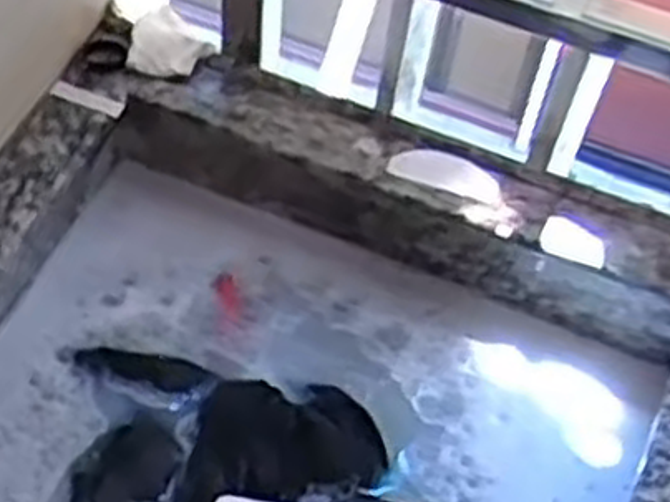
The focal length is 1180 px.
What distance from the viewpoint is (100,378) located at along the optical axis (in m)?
0.939

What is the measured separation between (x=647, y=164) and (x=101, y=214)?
0.457 metres

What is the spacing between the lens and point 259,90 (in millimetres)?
981

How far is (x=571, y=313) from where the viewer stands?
100.3 centimetres

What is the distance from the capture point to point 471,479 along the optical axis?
91.2 cm

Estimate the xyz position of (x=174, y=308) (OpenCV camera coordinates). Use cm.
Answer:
(-13.4, 4.9, 97.4)

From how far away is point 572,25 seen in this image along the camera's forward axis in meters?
0.843

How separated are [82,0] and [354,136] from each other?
240 millimetres

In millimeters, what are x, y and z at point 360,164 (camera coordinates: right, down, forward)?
(19, -67, 936)

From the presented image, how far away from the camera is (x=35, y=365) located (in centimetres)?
93.7

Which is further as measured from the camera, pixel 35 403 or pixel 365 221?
pixel 365 221

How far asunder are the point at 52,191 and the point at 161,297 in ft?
0.432

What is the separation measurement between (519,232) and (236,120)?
243 mm

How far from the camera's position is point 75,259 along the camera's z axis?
1.002 metres

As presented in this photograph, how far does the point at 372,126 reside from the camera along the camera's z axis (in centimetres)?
95.2

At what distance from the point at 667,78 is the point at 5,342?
0.544 meters

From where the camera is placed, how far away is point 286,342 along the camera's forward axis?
3.197ft

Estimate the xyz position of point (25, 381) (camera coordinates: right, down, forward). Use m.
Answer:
(-0.248, 0.105, 0.925)

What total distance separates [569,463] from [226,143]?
0.381 metres
